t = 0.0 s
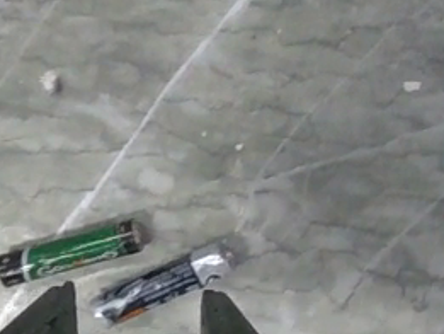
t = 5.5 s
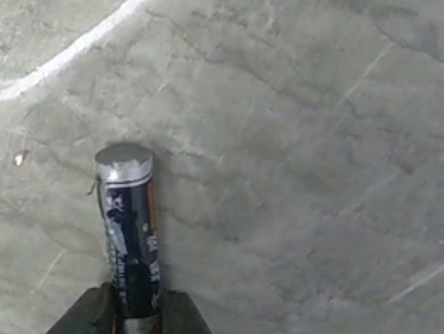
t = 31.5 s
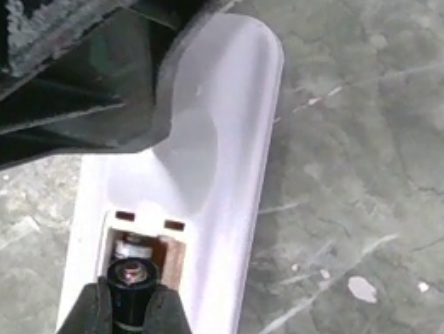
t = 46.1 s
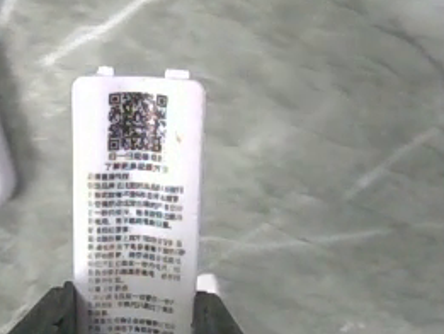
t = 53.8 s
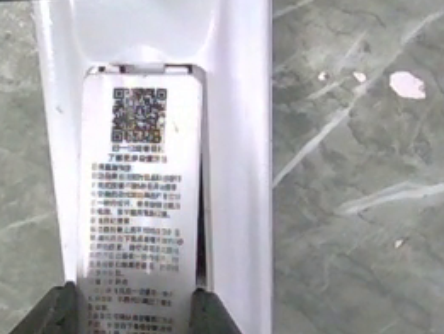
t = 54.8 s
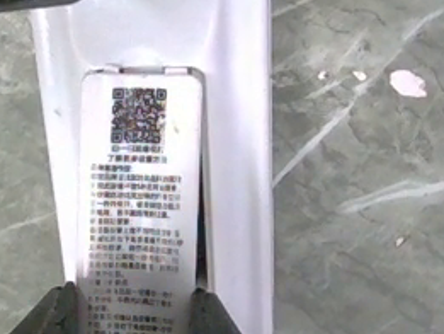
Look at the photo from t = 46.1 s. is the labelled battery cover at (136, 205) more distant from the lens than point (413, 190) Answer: Nope
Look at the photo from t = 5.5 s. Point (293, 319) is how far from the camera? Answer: 15.2 centimetres
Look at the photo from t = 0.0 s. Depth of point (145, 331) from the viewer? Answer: 21.7 centimetres
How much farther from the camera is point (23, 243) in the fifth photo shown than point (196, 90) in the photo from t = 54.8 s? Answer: 4.7 centimetres
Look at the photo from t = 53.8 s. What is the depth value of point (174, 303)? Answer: 14.2 centimetres
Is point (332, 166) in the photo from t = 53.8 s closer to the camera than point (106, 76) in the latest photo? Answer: Nope
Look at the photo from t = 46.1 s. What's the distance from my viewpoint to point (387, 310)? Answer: 21.6 centimetres
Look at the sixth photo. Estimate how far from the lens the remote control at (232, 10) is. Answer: 14.5 centimetres
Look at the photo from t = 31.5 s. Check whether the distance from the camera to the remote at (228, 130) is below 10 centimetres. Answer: Nope
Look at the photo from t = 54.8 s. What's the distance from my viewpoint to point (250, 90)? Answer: 15.1 centimetres
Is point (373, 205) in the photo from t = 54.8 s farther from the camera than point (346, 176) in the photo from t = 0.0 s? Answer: Nope
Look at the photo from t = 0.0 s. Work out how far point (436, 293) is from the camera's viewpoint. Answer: 20.9 centimetres
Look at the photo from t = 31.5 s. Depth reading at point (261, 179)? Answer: 19.3 centimetres
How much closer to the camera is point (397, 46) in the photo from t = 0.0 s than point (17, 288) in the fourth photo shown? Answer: 3.2 centimetres
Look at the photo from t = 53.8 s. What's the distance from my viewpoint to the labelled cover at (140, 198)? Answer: 14.1 centimetres
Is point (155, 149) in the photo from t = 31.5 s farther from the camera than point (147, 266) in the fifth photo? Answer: Yep
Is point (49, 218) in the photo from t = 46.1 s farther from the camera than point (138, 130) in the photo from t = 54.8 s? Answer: Yep
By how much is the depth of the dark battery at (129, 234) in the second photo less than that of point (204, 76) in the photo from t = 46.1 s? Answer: 7.4 centimetres
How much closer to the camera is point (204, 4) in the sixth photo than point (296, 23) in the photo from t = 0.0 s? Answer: 5.8 centimetres
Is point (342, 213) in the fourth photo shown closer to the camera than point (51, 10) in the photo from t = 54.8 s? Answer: Nope
